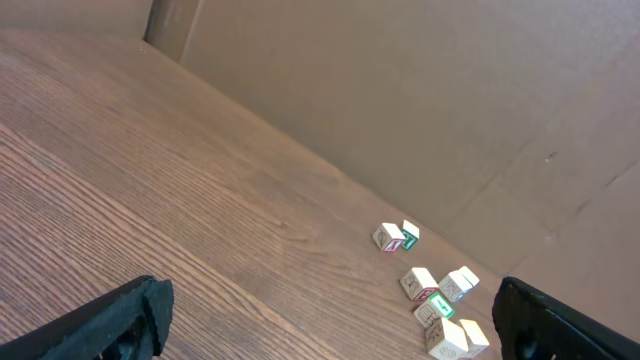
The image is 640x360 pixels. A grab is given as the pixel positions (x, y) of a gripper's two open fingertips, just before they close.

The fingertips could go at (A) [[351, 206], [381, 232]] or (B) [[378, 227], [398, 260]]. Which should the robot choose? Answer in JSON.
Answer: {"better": "B", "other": "finger_hits_object"}

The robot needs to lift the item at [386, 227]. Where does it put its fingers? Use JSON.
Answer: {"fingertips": [[370, 227], [403, 255]]}

